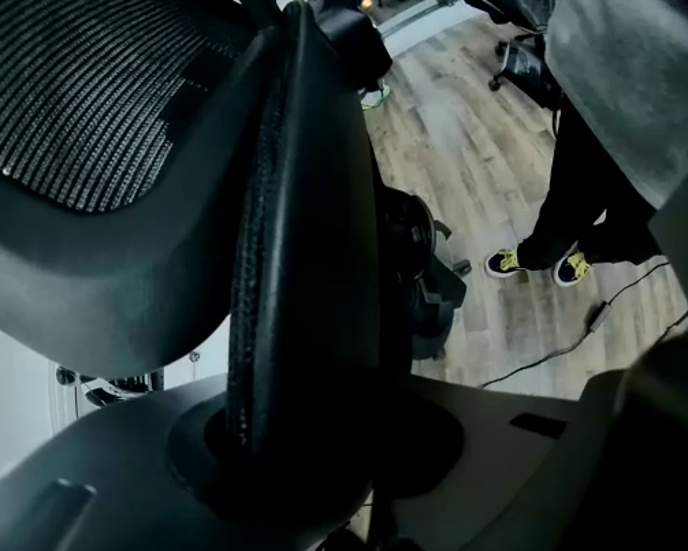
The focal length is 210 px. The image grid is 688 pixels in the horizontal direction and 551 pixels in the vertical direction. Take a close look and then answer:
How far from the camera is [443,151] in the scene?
40.16 inches

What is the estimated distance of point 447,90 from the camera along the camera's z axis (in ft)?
3.35

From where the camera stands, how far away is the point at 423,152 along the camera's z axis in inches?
42.97

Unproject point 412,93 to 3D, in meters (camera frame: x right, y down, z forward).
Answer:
(0.545, -1.279, 1.173)

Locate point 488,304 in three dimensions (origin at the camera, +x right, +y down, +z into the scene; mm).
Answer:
(619, 126, 819)

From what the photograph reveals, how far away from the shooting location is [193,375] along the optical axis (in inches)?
25.51

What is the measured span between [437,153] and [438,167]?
0.09 m

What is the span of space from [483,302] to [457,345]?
0.693 ft

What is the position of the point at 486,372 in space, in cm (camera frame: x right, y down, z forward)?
(60.2, 40.4, 76.8)

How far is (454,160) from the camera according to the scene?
3.215 feet

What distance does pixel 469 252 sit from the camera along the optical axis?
2.948 ft

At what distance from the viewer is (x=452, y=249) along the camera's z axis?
948mm

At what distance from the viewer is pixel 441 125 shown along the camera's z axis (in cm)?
103.9

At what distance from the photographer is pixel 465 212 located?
928mm
